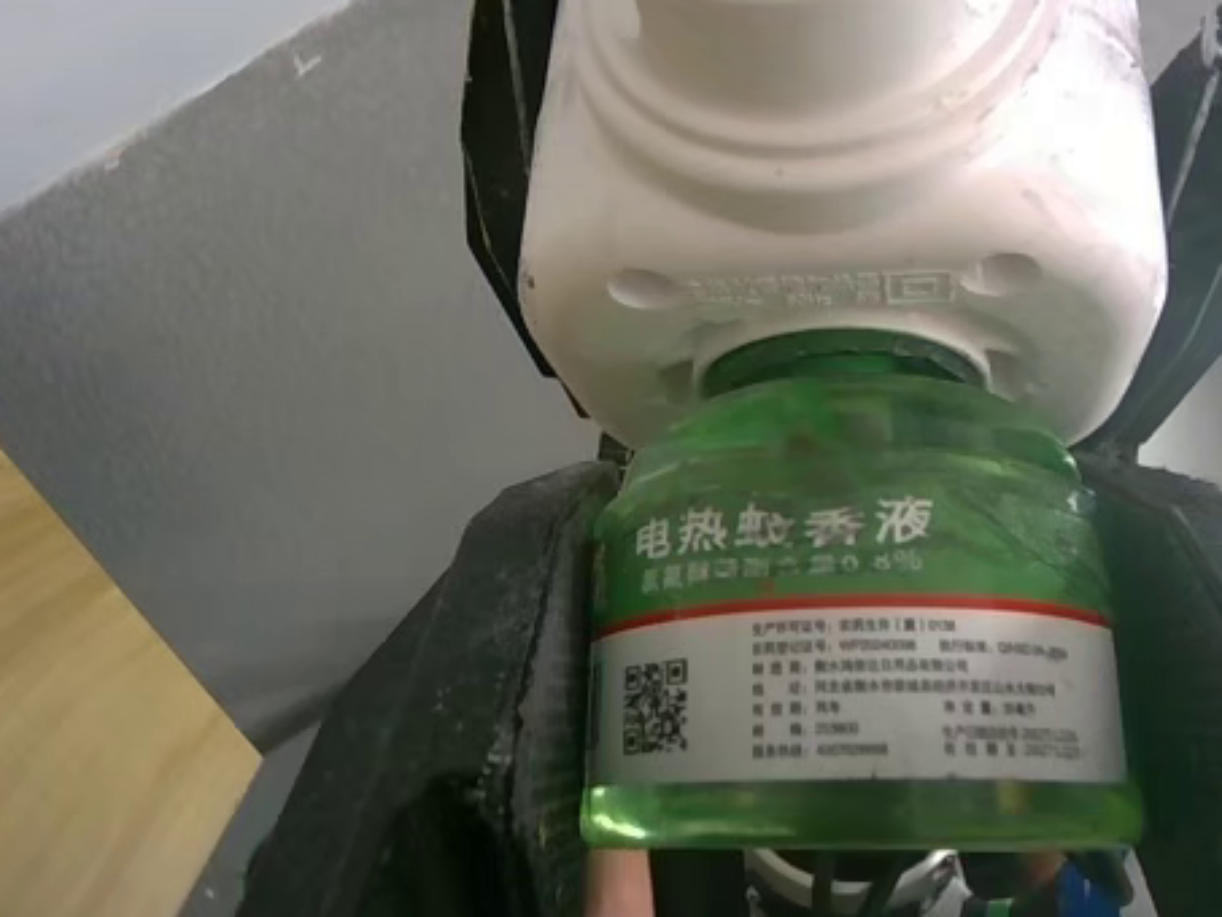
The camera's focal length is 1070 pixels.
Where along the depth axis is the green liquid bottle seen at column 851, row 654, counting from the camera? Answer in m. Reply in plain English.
0.07 m.
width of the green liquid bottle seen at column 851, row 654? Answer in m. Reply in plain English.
The green liquid bottle seen at column 851, row 654: about 0.04 m.
